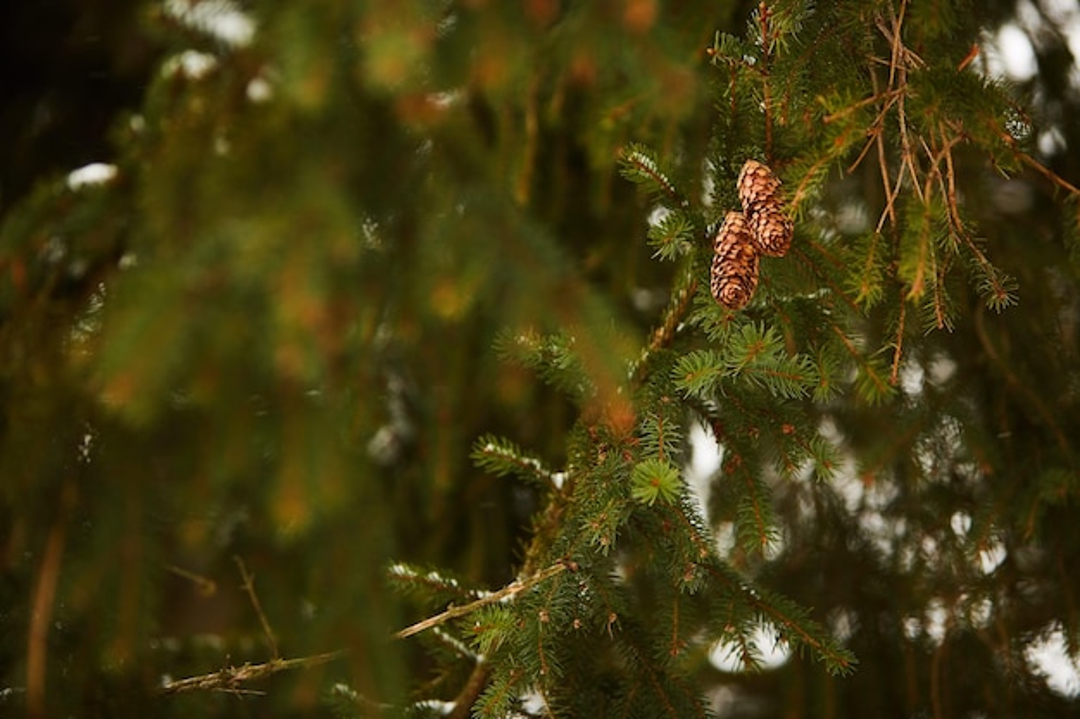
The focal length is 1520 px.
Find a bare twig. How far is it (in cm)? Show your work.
Pixel: (245, 675)
Opposite edges: (161, 692), (344, 654)
Size in pixels = sqrt((344 - 161)**2 + (692 - 654)**2) = 187 px
Real size ~ 10.8 cm
Distance = focal length * real size / size in pixels = 1520 * 10.8 / 187 = 87.8 cm
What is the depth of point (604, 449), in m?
0.87
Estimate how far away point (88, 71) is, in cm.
116.4
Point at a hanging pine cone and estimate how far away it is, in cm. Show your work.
Pixel: (734, 262)
Opposite edges: (734, 212), (734, 309)
Size in pixels = 309 - 212 = 97 px
Real size ~ 5.1 cm
Distance = focal length * real size / size in pixels = 1520 * 5.1 / 97 = 79.9 cm
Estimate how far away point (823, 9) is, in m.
0.84
